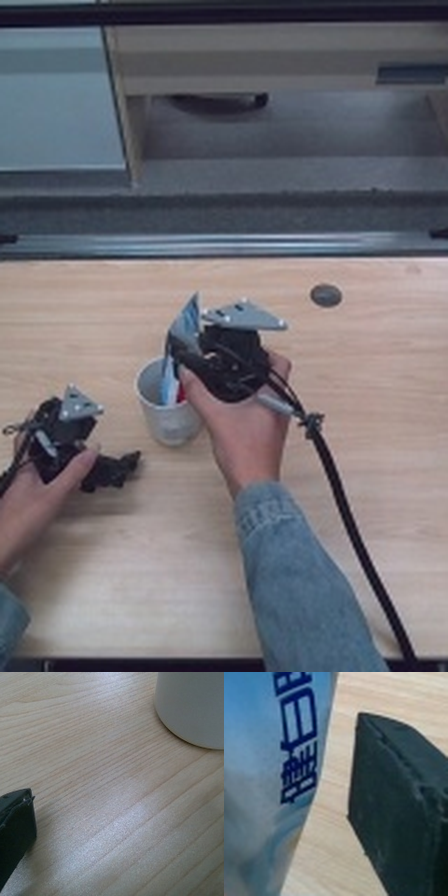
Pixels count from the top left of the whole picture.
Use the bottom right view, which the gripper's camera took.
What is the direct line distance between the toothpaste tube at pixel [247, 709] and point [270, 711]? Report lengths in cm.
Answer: I'd say 0.4 cm.
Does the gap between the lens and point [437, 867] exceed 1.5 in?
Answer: yes
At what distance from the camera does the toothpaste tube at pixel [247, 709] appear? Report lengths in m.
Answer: Somewhere near 0.074 m.
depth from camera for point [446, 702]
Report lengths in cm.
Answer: Looks like 32.4 cm.
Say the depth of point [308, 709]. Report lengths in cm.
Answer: Roughly 7.8 cm from the viewpoint.
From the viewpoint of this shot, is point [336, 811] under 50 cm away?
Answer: yes
